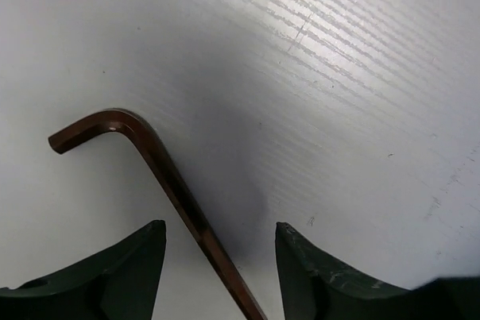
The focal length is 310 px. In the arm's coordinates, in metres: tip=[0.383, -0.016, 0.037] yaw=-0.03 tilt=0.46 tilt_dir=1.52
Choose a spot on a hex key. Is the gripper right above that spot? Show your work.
Hex key: pixel (123, 122)
Going straight down, the gripper lands at: (220, 208)
Error right in the picture ~ -0.043 m
Error up in the picture ~ 0.048 m
Picture right, in the arm's axes = (cos(yaw), sin(yaw)) = (cos(-0.03), sin(-0.03)) = (1.000, -0.030)
Picture up, in the arm's axes = (-sin(yaw), cos(yaw)) = (0.030, 1.000)
Move = error right * picture right + error up * picture up = -0.043 * (1.000, -0.030) + 0.048 * (0.030, 1.000) = (-0.042, 0.049) m
Goal = tip + move = (0.383, -0.016) + (-0.042, 0.049) = (0.341, 0.033) m
Distance to move = sqrt((-0.042)**2 + 0.049**2) = 0.065 m
Lined up (within 0.02 m)? 0.065 >= 0.02, so no
